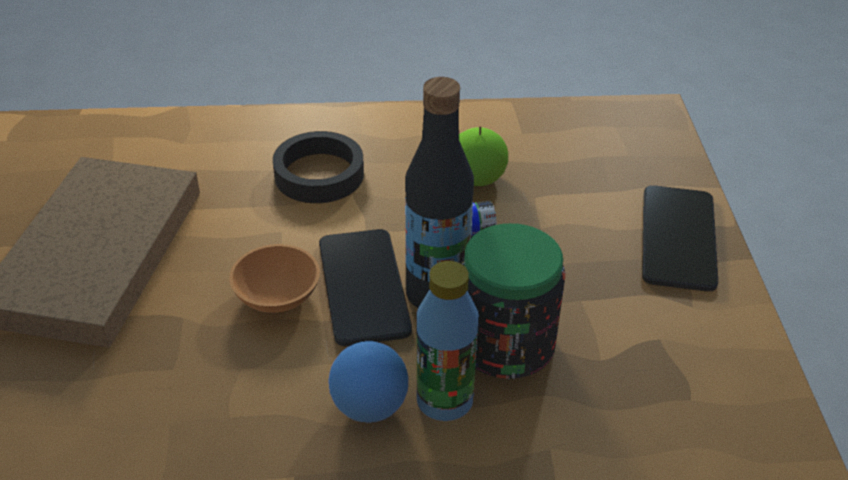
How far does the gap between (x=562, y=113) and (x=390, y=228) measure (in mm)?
288

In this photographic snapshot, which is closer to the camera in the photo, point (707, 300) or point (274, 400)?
point (274, 400)

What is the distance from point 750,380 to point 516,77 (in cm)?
173.5

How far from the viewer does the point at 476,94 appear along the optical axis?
8.130 ft

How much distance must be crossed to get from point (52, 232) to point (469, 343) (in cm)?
44.7

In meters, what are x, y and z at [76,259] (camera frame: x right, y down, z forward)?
(-0.329, 0.018, 0.953)

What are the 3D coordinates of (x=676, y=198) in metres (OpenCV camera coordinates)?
(0.266, -0.044, 1.062)

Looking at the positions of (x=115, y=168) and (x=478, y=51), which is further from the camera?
(x=478, y=51)

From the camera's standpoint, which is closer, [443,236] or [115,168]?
[443,236]

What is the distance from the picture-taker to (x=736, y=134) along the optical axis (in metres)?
2.362

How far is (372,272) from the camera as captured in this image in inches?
38.34

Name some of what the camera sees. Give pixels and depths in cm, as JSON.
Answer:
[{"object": "bowl", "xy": [274, 277], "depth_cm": 97.4}]

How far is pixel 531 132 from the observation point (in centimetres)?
116.3

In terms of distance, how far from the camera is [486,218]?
1.007 metres

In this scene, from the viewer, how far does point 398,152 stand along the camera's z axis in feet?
3.715

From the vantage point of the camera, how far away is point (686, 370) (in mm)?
895

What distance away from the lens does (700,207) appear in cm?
105.2

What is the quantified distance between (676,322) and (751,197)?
134.7 centimetres
